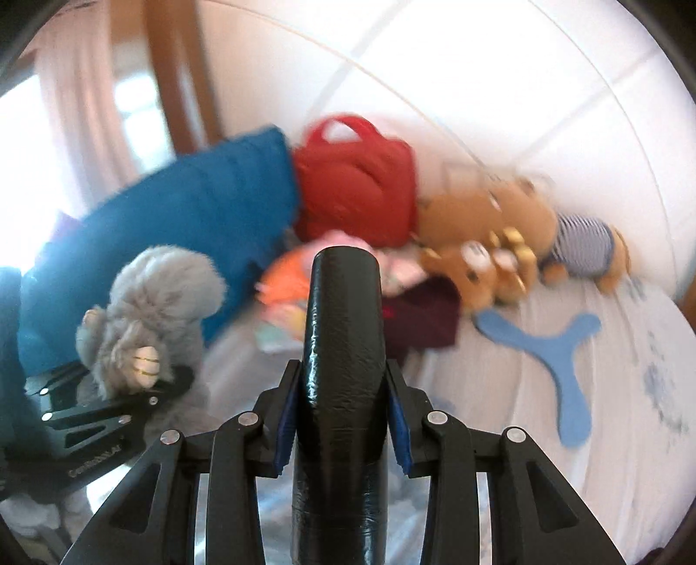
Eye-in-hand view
**Question:** camera to the point at <442, 486> distance pls
In mm, please.
**Answer:** 48 mm.

**Question:** How far does the camera sit from the point at <406, 269>? In mm, please.
**Answer:** 426 mm.

**Question:** Which is nearer to us in this shot, the point at <553, 278> or the point at <283, 453>?
**Answer:** The point at <283, 453>.

**Question:** Can you tell if the point at <485, 387> is more than 690 mm away from the camera? Answer yes or no.
**Answer:** No.

**Question:** Tell me if the point at <249, 330> is nearer to the camera than 300 mm. Answer yes or no.
**Answer:** No.

**Question:** Looking at this photo, what's the depth of the point at <187, 112>? In mm, please.
**Answer:** 538 mm.

